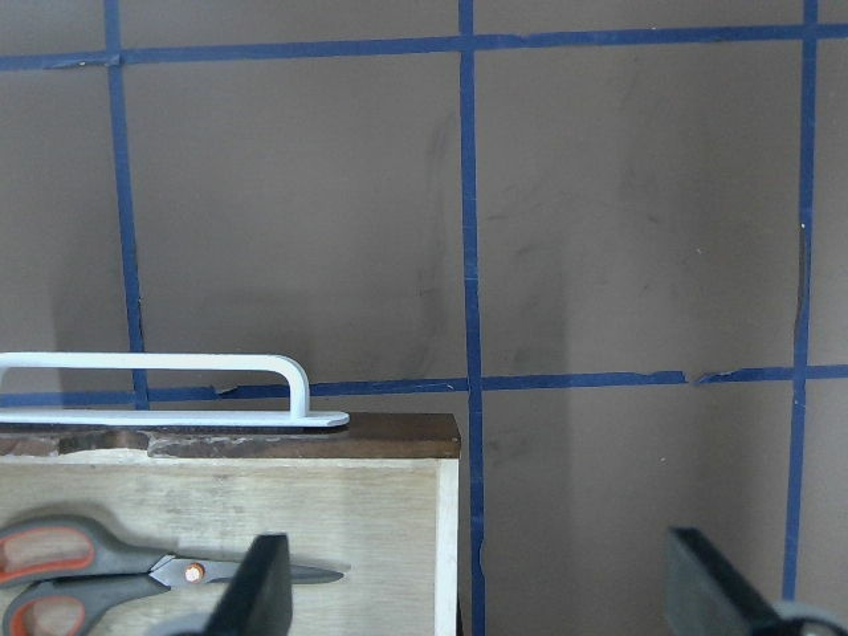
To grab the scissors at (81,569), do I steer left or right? left
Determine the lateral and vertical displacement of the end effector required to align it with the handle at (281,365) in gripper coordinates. left 8.4 cm, up 2.2 cm
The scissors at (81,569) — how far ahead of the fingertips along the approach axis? 16.8 cm
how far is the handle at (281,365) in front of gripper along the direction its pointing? 14.6 cm
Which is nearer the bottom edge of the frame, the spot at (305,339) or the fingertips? the fingertips
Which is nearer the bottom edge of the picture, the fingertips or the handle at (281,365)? the fingertips
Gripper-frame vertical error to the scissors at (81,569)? down 9.5 cm
